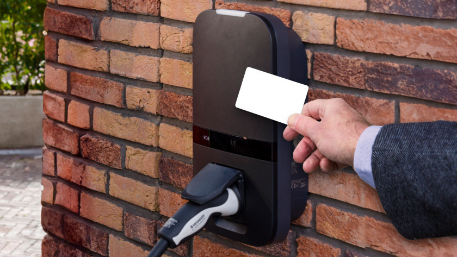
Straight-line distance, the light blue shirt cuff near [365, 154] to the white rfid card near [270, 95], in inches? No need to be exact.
~6 inches
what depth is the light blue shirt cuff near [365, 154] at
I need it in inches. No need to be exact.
~39 inches
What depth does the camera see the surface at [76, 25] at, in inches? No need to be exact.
~58 inches
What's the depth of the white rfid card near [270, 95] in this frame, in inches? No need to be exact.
~42 inches
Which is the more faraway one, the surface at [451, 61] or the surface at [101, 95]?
The surface at [101, 95]
